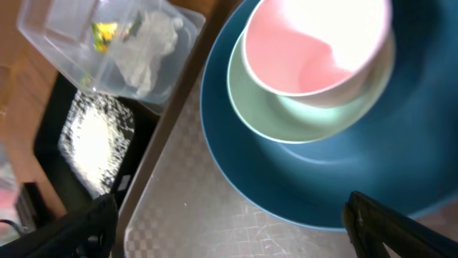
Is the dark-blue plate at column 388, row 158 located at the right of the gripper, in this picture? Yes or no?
yes
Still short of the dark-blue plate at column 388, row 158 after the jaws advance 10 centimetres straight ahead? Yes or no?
no
